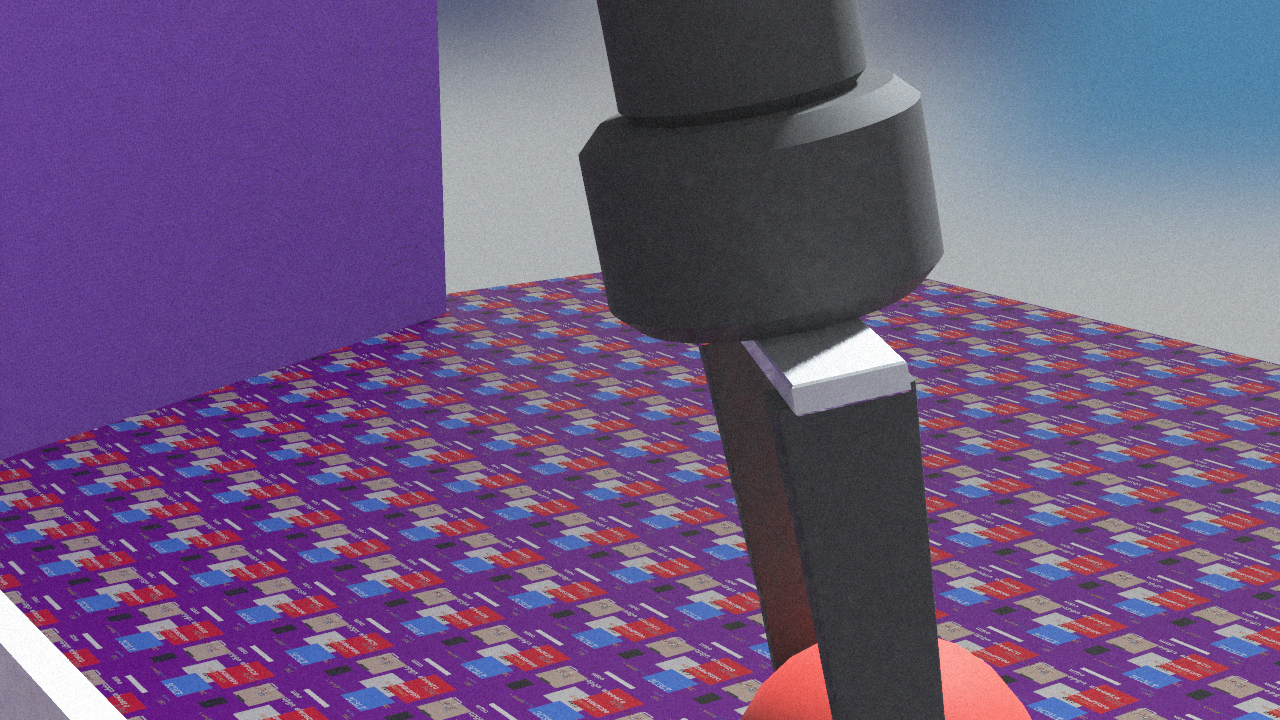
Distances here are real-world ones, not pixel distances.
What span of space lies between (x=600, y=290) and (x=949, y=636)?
294.5cm

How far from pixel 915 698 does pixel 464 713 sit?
2689 millimetres

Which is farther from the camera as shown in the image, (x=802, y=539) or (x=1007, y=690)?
(x=1007, y=690)

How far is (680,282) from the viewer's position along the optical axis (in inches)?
14.59

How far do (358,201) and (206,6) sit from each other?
31.67 inches

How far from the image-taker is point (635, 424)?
4.581 meters

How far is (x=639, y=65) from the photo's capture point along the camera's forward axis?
14.64 inches

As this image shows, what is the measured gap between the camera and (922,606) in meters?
0.367

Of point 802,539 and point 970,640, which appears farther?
point 970,640

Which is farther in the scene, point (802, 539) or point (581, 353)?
point (581, 353)

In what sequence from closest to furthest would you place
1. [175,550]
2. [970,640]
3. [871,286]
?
[871,286], [970,640], [175,550]

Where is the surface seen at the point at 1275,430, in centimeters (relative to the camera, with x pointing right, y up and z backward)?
(151.2, -16.8, -450.7)

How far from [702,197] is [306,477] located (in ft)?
12.819

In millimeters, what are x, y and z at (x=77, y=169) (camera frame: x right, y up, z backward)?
(-1312, 444, -4419)

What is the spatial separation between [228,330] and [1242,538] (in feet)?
8.488

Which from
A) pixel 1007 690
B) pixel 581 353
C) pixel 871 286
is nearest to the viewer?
pixel 871 286

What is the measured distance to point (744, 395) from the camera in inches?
17.85

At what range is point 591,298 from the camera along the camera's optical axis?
5.959 metres

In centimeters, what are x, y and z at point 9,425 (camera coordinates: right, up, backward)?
(-144.3, -15.0, -433.5)

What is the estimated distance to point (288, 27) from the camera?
4991mm

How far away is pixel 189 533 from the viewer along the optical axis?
3830 millimetres

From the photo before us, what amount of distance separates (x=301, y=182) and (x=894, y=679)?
191.58 inches

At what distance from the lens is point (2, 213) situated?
13.921ft
